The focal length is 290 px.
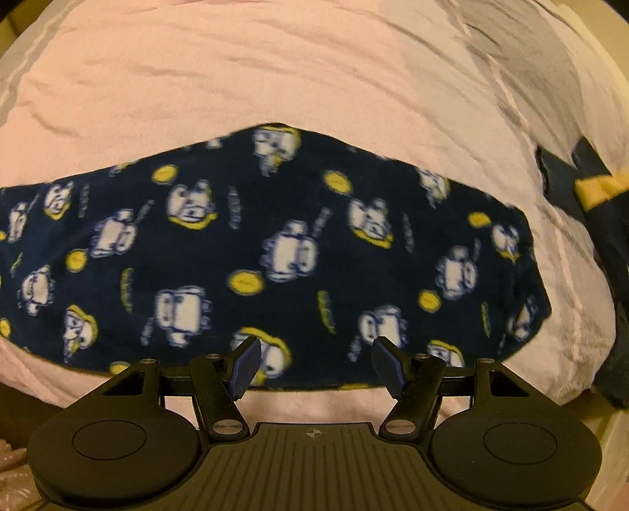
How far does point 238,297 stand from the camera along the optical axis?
261 mm

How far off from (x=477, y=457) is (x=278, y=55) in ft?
1.664

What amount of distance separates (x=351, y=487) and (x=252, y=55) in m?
0.505

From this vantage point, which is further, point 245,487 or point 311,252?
point 311,252

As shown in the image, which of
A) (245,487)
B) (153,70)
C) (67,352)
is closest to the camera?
(245,487)

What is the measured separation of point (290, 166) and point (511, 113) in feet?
1.635

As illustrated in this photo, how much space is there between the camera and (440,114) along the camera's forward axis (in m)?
0.395

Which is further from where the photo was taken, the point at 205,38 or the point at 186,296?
the point at 205,38

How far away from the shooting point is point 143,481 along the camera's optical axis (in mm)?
36

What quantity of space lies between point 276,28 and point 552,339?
2.278 ft

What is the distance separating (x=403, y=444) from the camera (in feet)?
0.171

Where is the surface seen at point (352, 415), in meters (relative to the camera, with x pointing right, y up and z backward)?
(0.045, -0.151, -0.288)

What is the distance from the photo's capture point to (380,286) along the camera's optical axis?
29.0 centimetres

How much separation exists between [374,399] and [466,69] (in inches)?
24.47

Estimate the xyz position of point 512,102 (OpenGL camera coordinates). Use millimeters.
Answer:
(423, 361, -427)

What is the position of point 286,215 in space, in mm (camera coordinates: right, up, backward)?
(-23, 57, -278)

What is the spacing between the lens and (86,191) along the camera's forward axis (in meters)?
0.258

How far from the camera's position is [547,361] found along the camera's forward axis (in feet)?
1.083

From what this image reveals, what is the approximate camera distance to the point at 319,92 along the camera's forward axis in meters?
0.365

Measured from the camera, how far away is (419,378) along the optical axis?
0.079m

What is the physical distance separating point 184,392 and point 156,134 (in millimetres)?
359

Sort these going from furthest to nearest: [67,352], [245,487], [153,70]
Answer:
[153,70] → [67,352] → [245,487]

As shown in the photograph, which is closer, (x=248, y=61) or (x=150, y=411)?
(x=150, y=411)
